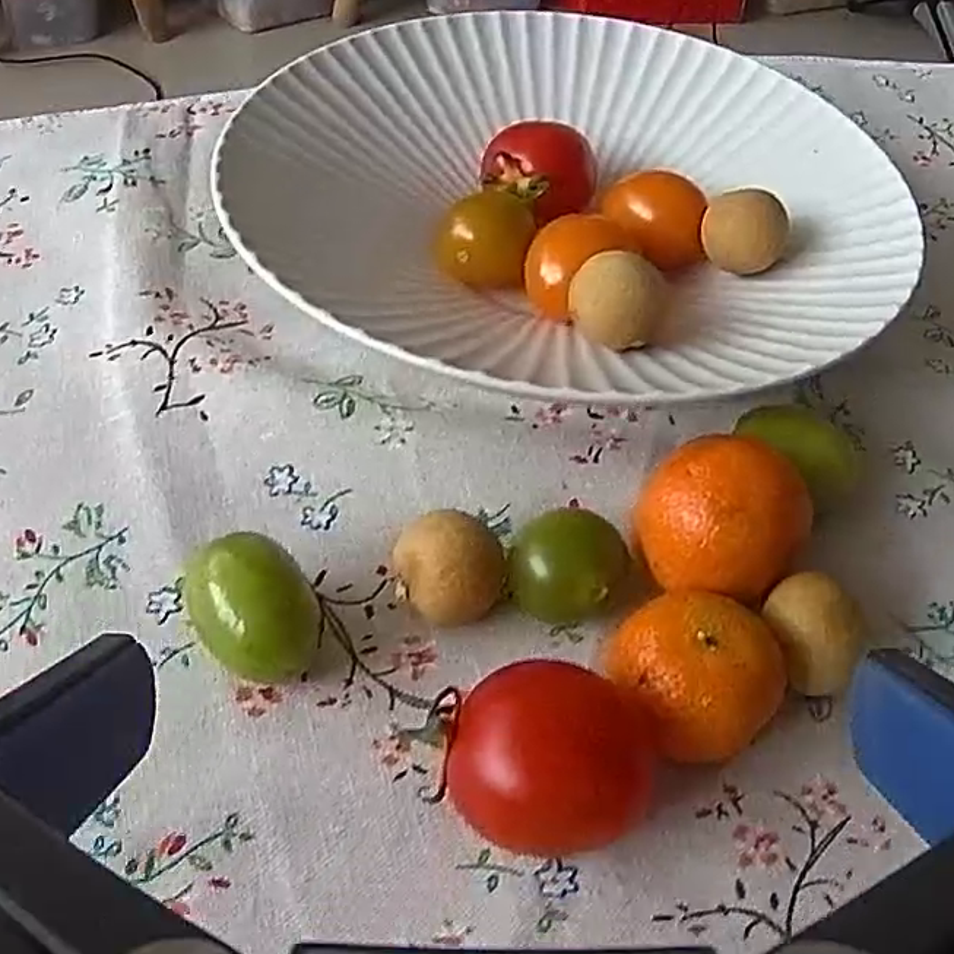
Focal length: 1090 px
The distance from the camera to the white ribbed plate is thirty-two centimetres.
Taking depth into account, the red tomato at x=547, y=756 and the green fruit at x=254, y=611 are seven centimetres apart.
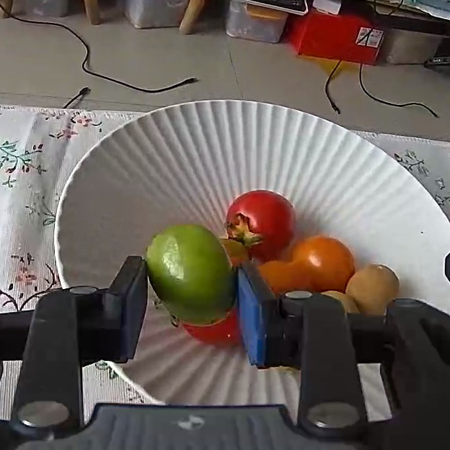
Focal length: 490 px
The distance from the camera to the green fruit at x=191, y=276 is fourteen centimetres.
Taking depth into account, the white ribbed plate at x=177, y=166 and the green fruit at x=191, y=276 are thirteen centimetres apart.
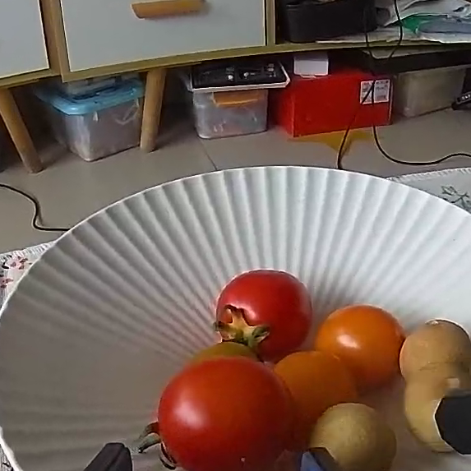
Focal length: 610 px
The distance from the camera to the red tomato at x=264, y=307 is twenty-two centimetres.
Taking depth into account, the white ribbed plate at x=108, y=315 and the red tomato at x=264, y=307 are six centimetres apart.
